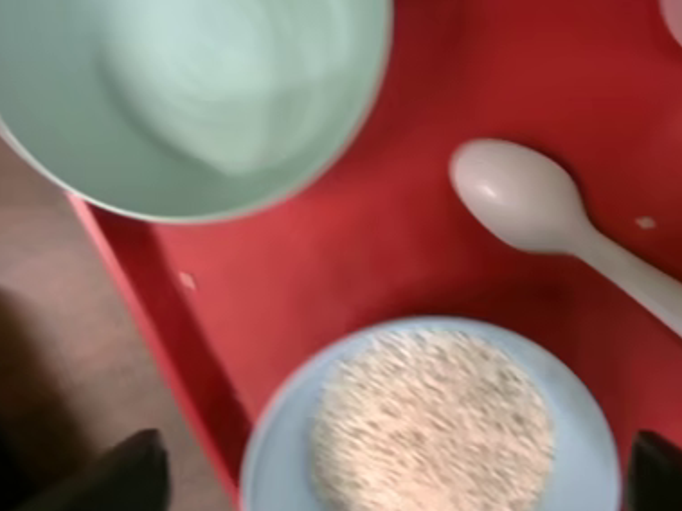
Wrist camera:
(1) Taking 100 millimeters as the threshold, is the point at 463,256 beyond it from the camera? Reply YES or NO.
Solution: YES.
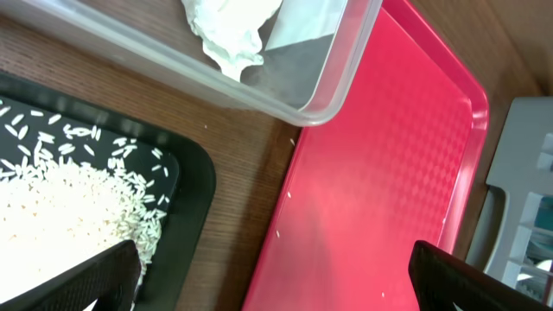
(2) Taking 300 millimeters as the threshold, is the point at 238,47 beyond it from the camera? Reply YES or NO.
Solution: NO.
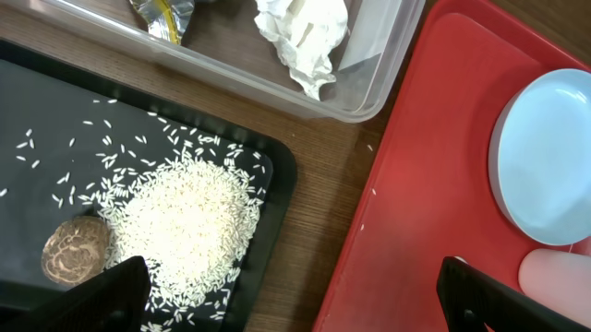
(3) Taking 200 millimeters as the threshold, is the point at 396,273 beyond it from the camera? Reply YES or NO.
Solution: YES.
